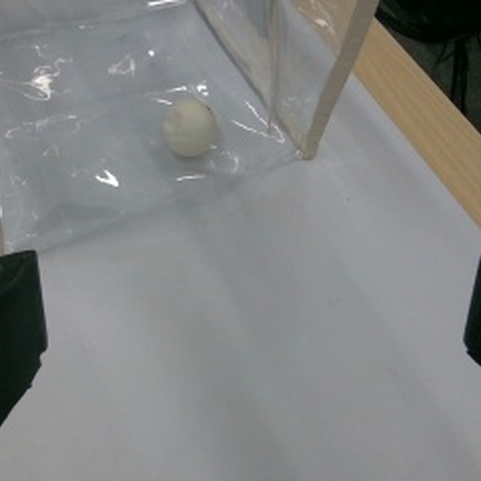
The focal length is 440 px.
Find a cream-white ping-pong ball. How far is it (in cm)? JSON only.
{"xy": [191, 125], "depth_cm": 33.7}
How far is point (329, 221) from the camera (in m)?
0.316
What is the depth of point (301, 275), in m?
0.294
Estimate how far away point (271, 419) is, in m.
0.250
